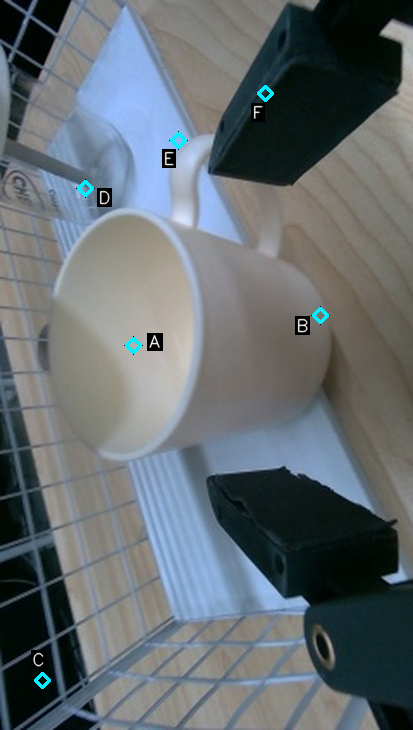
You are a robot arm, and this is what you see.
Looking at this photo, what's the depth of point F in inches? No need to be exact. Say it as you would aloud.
three inches
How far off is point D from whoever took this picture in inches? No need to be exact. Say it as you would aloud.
nine inches
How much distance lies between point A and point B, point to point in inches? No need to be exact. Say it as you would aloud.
three inches
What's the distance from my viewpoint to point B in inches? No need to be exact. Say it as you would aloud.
seven inches
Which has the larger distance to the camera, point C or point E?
point C
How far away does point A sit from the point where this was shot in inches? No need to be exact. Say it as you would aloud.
seven inches
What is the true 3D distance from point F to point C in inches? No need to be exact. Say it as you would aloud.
seventy-two inches
